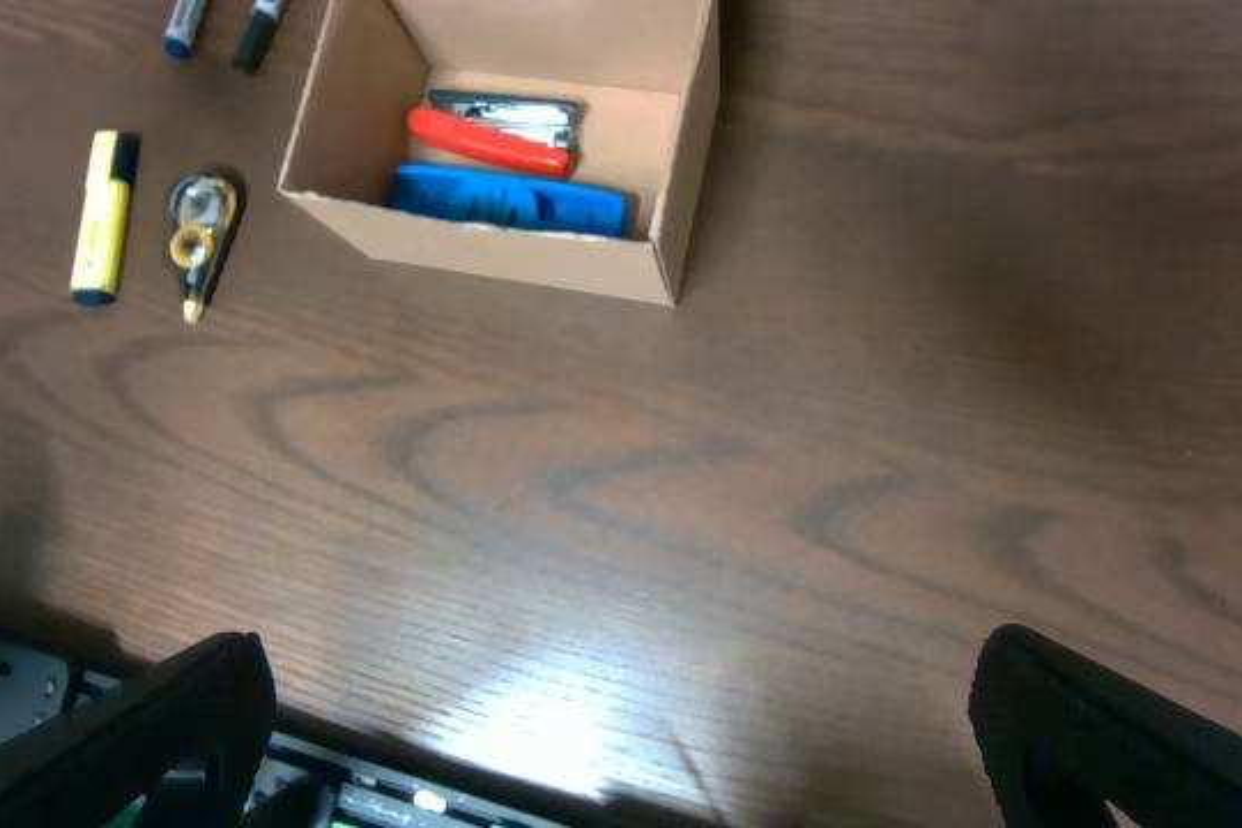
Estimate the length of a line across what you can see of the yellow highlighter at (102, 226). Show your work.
Real span ≈ 11.5 cm
Opposite edges: (91, 303), (118, 131)
Span in pixels = √((118 − 91)² + (303 − 131)²) = 174 px
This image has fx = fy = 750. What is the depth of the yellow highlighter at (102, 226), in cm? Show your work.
Depth = focal length × real span / span in pixels = 750 × 11.5 / 174 = 49.6 cm
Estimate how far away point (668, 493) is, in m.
0.41
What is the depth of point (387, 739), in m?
0.41
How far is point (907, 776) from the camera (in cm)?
36.6
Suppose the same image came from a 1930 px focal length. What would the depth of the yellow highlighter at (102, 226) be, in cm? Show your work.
Depth = focal length × real span / span in pixels = 1930 × 11.5 / 174 = 127.6 cm
